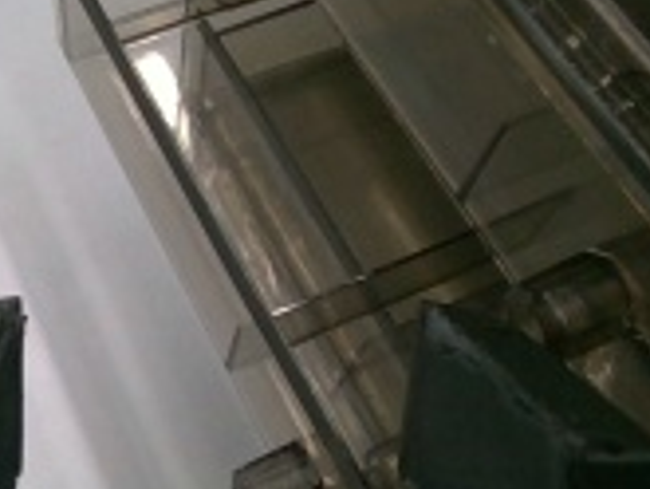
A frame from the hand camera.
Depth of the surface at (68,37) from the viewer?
16.3 cm.

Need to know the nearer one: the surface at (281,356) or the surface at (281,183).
The surface at (281,356).

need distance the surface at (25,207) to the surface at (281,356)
10.5 cm.

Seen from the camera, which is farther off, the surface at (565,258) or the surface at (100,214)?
The surface at (100,214).

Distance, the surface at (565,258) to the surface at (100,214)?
13.0 cm.

